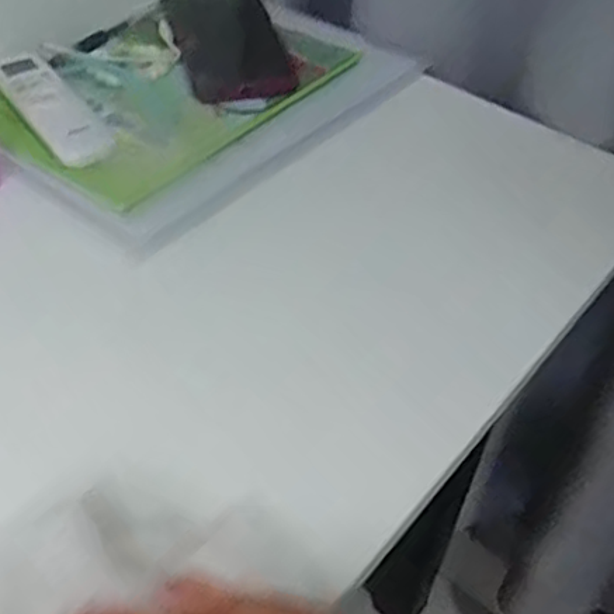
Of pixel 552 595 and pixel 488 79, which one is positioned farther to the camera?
pixel 552 595

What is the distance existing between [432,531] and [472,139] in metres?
0.52

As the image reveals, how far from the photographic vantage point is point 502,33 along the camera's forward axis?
1.992 feet

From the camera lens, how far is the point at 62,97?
542 mm

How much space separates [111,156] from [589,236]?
408 millimetres

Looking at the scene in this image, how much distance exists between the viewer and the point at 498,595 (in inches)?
39.18

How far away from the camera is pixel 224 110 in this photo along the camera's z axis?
0.58 metres

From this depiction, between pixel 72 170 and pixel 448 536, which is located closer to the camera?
pixel 72 170

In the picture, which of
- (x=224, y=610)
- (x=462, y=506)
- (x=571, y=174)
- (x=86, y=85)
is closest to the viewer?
(x=224, y=610)

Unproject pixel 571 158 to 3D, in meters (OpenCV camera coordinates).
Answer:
(0.206, -0.116, 0.624)

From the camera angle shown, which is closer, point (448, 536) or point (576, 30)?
point (576, 30)

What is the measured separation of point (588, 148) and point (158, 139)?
0.32 meters

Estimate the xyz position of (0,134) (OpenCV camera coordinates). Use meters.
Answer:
(-0.220, -0.124, 0.567)

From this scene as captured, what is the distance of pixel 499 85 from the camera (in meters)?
0.65

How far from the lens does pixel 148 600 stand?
0.33m

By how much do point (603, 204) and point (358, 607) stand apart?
2.185ft

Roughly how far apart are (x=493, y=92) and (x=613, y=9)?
0.17 meters

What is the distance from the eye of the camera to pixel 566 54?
1.870ft

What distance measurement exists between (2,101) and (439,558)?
732mm

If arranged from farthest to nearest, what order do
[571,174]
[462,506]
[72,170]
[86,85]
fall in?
[462,506], [571,174], [86,85], [72,170]

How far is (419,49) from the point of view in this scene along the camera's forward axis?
2.253ft

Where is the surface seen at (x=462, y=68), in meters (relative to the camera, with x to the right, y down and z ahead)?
(0.130, -0.199, 0.664)

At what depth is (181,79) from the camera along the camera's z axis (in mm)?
589
